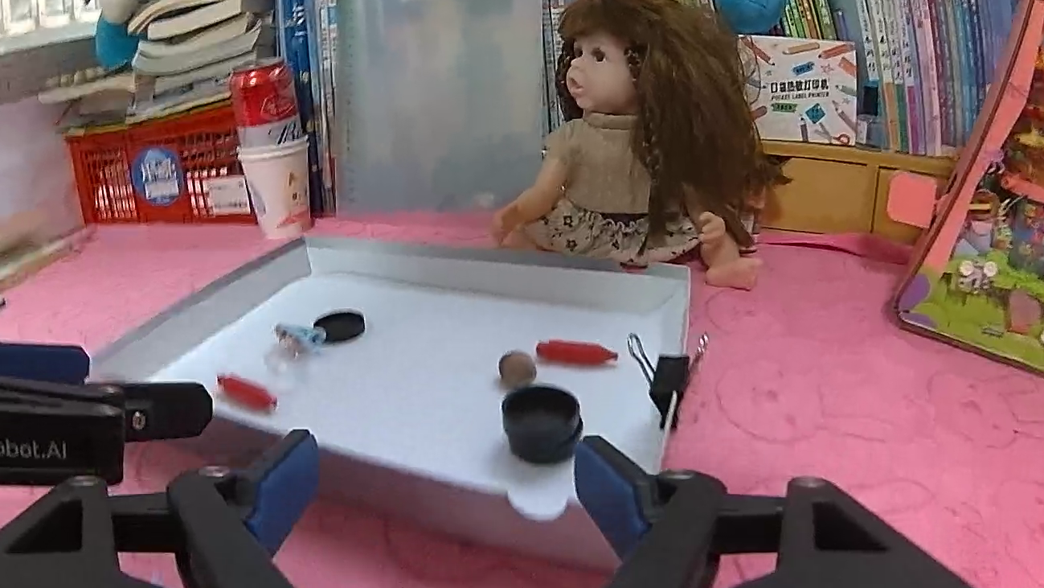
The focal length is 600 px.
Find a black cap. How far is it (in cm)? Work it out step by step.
Location: (540, 423)
Opposite edges: (502, 425), (582, 425)
Size in the image = 582 − 502 = 80 px
True size ≈ 3.4 cm
Depth = focal length × true size / size in the image = 600 × 3.4 / 80 = 25.5 cm
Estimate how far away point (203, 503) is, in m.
0.081
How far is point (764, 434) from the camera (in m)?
0.255
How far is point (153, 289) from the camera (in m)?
0.491
